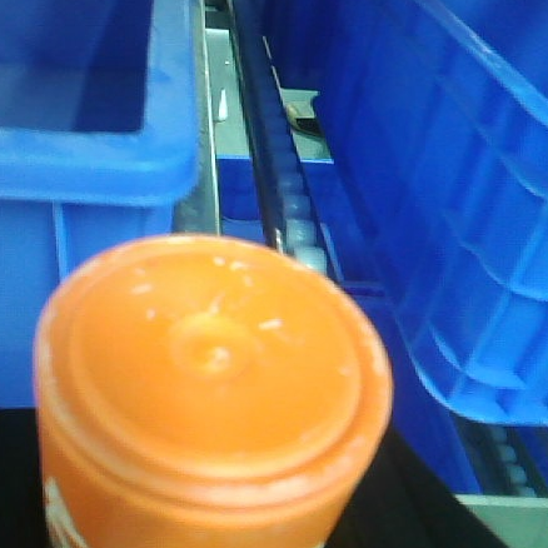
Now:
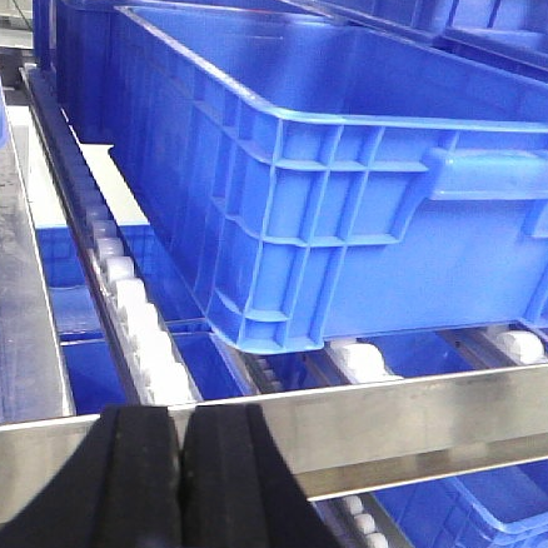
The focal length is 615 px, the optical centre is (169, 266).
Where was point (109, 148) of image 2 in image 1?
[313, 96]
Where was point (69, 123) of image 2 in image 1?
[272, 62]
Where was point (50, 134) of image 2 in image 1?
[249, 73]
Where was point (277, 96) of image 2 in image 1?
[536, 39]
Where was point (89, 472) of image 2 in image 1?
on the gripper
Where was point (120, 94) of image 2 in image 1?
[336, 37]
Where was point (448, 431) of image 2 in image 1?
out of view
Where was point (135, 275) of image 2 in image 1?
[326, 273]
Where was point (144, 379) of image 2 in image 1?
hidden
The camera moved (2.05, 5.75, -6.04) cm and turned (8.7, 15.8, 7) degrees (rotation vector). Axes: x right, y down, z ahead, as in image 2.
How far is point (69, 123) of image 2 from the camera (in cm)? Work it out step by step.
Same point in image 1: (272, 62)
Lens distortion: small
Corrected for the turn = (272, 62) rotated by (-8.7, -15.8, -7) degrees = (82, 162)
Shift in y = 162 - 123 = 39 px
Pixels from centre = 162 - 266 = -104 px
Depth = (focal length * move down - pixels from centre * move ahead) / shift = (615 * 5.75 - (-104) * (-6.04)) / 39 = (3536.25 - 628.16) / 39 = 2908.09 / 39 = 74.6 cm
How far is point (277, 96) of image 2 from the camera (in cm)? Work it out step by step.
Same point in image 1: (536, 39)
Lens distortion: small
Corrected for the turn = (536, 39) rotated by (-8.7, -15.8, -7) degrees = (304, 131)
Shift in y = 131 - 96 = 35 px
Pixels from centre = 131 - 266 = -135 px
Depth = (focal length * move down - pixels from centre * move ahead) / shift = (615 * 5.75 - (-135) * (-6.04)) / 35 = (3536.25 - 815.4) / 35 = 2720.85 / 35 = 77.7 cm
